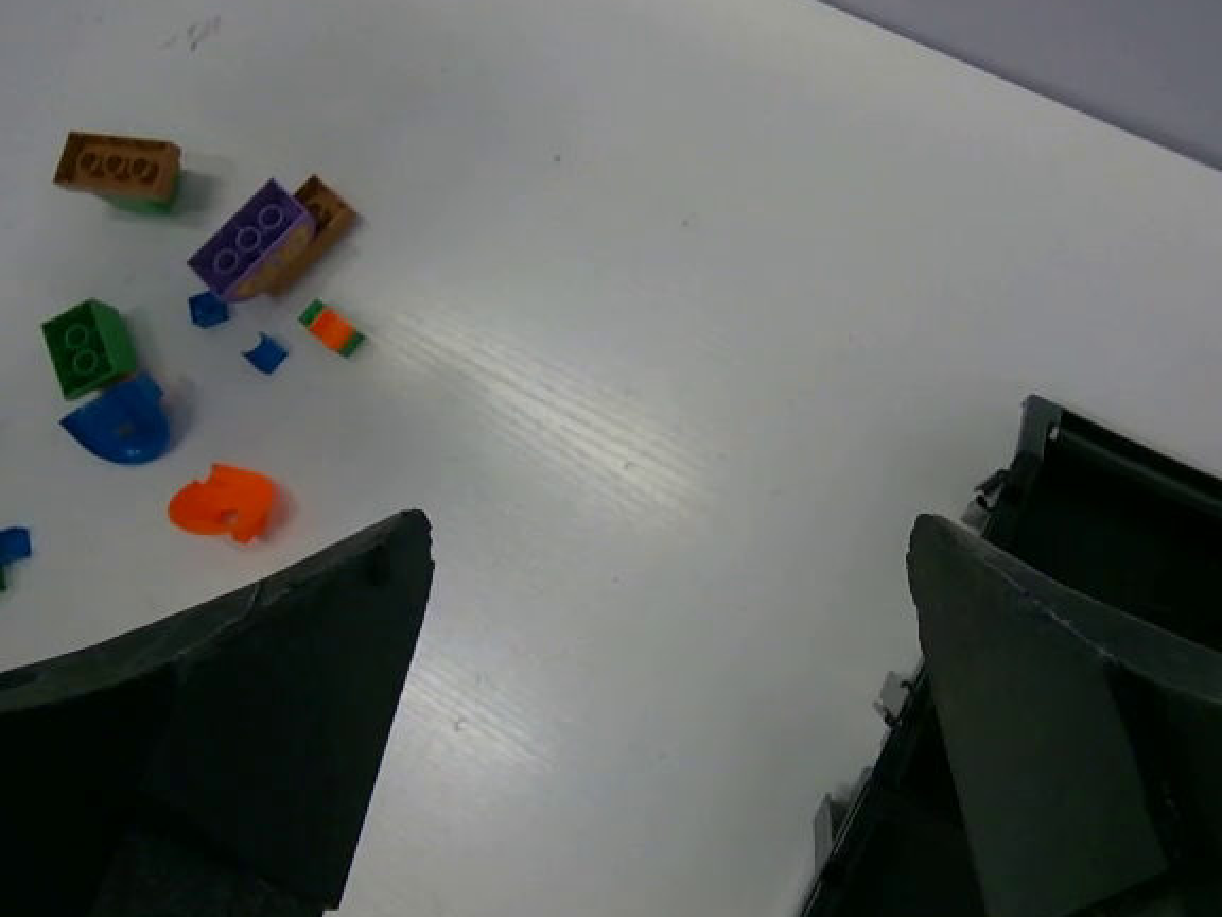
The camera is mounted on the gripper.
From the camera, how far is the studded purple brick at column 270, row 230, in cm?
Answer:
42.7 centimeters
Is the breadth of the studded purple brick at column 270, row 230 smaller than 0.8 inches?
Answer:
No
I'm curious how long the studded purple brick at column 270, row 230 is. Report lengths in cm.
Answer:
6.3 centimeters
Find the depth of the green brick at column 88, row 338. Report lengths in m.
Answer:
0.438 meters
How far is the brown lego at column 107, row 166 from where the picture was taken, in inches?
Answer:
17.7 inches
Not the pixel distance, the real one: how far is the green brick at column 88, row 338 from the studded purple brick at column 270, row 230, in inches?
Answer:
4.6 inches
